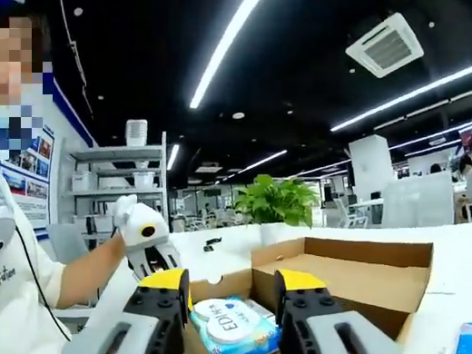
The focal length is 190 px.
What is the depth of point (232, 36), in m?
1.508
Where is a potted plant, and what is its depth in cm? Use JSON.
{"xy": [278, 201], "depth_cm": 73.5}
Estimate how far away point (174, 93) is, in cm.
260.3
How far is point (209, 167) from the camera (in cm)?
517.1
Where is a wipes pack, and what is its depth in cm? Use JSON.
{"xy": [232, 329], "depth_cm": 18.4}
